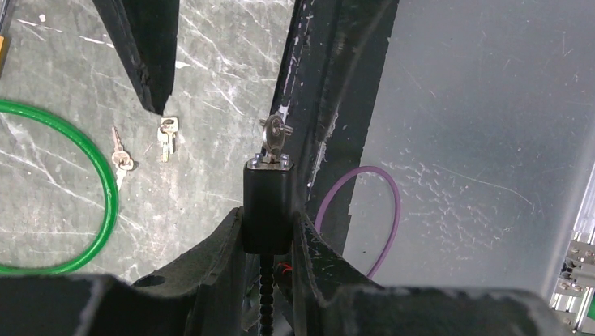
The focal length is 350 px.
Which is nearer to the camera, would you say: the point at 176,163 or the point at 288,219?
The point at 288,219.
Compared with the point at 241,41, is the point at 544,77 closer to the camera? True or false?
False.
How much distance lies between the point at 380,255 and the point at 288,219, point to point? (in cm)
38.8 centimetres.
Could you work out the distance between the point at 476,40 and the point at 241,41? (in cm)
31.2 centimetres.
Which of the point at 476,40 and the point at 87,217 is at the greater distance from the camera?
The point at 476,40.
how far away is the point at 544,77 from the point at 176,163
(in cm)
52.2 centimetres.
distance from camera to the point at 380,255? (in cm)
47.8 centimetres.
